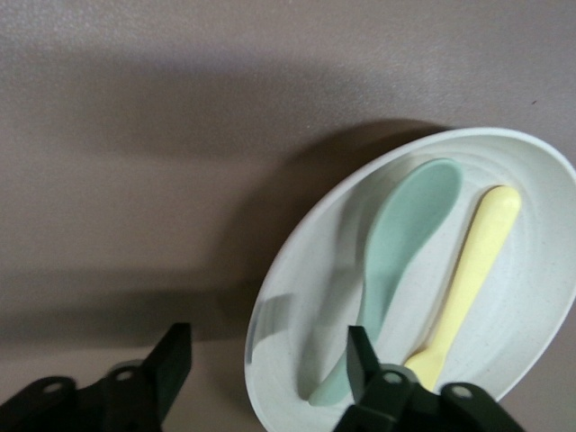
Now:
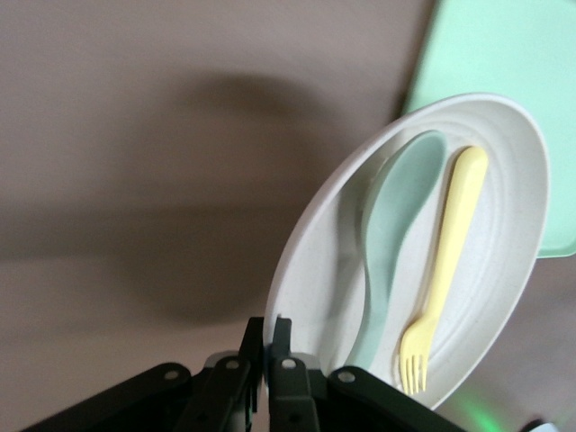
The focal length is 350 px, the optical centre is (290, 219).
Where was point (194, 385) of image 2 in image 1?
on the gripper
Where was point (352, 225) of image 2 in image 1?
moved
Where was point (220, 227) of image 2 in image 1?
out of view
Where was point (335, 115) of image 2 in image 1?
out of view
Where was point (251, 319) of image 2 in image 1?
on the gripper
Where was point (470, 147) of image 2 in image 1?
moved
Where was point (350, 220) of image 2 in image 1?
moved
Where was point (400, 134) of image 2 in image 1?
moved
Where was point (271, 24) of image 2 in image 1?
out of view
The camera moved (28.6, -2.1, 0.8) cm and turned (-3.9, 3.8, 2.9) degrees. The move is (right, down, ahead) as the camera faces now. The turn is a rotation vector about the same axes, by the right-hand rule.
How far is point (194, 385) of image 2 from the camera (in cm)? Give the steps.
In image 1: it moves with the camera, so can't triangulate
Estimated depth ≈ 11.6 cm
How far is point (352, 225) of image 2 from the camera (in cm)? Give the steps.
In image 1: it moved, so can't triangulate
Estimated depth ≈ 15.4 cm
